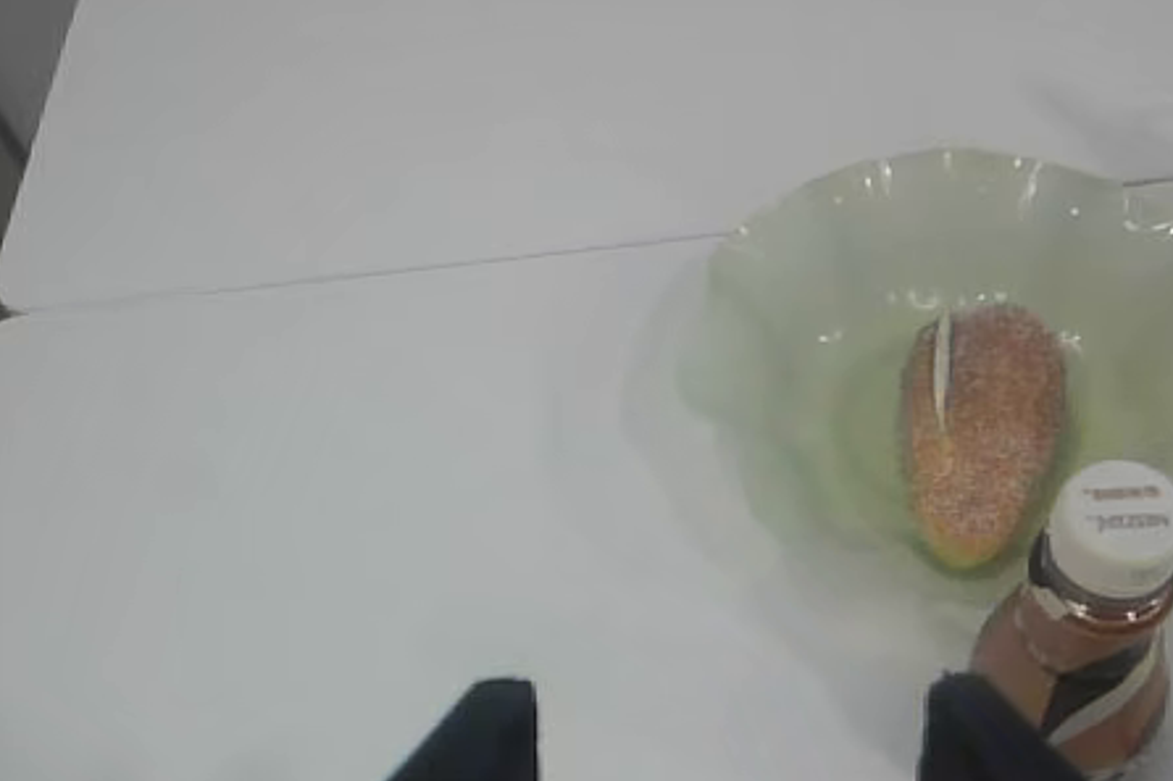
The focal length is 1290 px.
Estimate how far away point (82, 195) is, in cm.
66.7
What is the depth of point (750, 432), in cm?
50.6
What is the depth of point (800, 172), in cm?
63.6
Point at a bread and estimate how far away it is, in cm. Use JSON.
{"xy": [979, 456], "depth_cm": 46.1}
